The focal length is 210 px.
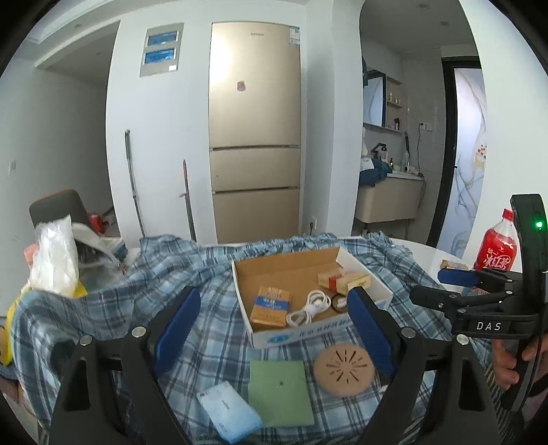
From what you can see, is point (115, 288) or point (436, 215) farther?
point (436, 215)

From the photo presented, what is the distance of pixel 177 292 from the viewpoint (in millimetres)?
323

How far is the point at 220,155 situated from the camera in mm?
1074

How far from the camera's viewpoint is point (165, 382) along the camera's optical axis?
191 millimetres

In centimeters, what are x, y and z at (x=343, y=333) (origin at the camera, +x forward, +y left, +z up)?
(28.3, -10.6, -15.7)

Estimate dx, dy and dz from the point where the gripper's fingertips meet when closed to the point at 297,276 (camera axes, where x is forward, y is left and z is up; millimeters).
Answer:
(287, -47, -58)

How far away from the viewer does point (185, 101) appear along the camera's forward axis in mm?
1275

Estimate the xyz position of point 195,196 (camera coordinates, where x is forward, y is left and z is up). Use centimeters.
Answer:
(159.9, 63.5, 27.8)

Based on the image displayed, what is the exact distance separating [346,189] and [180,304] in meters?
1.494

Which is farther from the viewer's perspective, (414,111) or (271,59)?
(414,111)

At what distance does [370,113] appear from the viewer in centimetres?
177.8

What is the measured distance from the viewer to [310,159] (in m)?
1.644

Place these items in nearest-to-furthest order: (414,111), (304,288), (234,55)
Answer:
(304,288) → (234,55) → (414,111)

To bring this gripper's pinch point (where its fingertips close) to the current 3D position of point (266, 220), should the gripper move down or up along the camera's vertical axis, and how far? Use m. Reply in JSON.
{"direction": "up", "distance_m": 0.098}

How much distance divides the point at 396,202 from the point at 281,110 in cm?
120.8

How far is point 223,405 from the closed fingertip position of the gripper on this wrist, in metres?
0.151

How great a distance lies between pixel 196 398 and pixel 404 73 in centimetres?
282.2

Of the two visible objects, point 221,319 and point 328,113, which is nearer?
point 221,319

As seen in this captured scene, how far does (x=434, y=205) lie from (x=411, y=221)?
0.393 m

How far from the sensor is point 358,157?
53.10 inches

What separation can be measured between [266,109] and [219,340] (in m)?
1.118

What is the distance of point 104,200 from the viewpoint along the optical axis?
268.5cm

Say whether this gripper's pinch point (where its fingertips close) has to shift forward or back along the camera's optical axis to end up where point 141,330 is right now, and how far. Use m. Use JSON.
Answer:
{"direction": "back", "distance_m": 0.065}

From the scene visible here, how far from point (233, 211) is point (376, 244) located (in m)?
0.907

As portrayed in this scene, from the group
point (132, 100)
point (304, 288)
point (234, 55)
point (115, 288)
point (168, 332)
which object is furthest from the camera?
point (132, 100)

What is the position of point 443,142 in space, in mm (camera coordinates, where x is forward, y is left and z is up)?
(1393, -1623, 847)

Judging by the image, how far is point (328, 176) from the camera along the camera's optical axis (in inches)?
54.99
